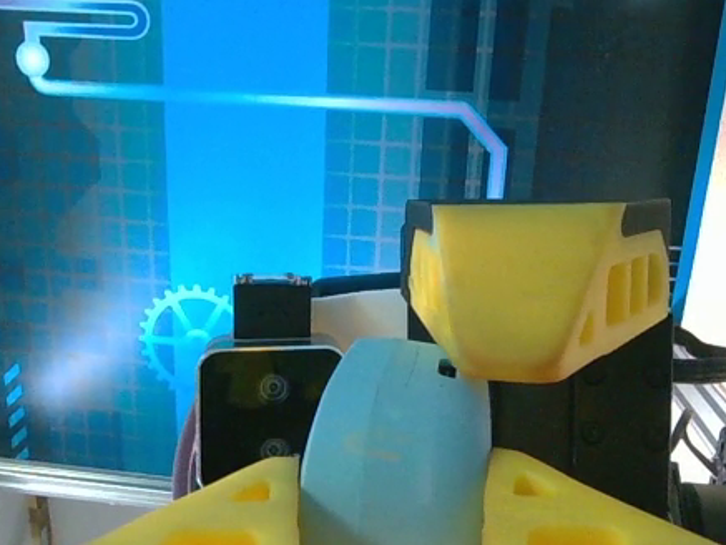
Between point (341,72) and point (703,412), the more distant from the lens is point (341,72).
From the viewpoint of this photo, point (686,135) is 69.4cm away.
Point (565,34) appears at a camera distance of 67.8cm.
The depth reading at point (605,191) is 72.1cm.
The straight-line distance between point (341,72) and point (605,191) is 32.5cm.
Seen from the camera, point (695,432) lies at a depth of 63.4cm.
